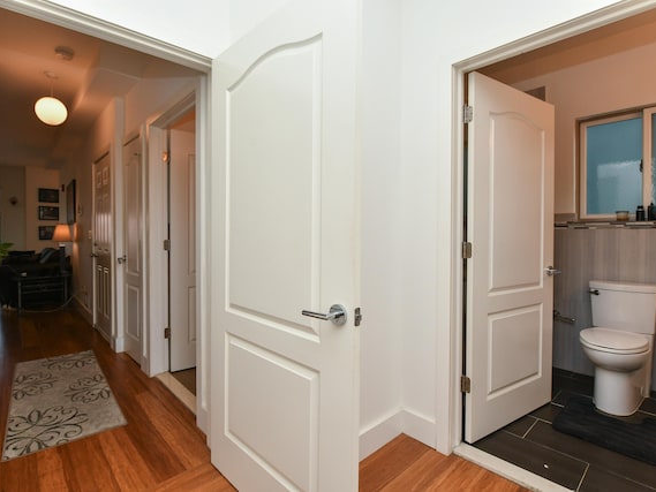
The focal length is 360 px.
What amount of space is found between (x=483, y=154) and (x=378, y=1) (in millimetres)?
962

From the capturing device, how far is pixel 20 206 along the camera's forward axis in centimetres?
763

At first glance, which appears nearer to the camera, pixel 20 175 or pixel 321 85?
pixel 321 85

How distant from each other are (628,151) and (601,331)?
54.6 inches

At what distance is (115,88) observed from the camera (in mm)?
3237

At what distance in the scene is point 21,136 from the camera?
5504 millimetres

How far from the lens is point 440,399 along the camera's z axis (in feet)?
6.19

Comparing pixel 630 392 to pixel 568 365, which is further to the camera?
pixel 568 365

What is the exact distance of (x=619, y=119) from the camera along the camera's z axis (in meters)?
2.81

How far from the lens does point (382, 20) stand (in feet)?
6.21

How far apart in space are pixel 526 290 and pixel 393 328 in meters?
0.84

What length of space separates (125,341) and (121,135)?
202 centimetres

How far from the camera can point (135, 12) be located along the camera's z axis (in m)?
1.48

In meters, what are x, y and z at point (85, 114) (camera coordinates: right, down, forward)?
(-2.83, -1.53, 4.06)

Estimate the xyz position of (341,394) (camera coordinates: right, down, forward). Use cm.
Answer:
(4, 46, 112)

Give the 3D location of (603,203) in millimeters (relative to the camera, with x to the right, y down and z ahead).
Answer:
(2157, -335, 2916)

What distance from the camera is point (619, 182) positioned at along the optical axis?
2837mm

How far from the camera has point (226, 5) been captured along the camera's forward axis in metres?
1.79

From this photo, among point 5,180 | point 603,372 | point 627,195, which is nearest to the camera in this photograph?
point 603,372

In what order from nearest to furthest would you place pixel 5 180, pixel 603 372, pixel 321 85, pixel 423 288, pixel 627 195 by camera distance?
1. pixel 321 85
2. pixel 423 288
3. pixel 603 372
4. pixel 627 195
5. pixel 5 180

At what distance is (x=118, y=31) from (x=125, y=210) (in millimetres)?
2283

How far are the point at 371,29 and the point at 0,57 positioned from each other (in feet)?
10.7

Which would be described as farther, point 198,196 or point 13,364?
point 13,364
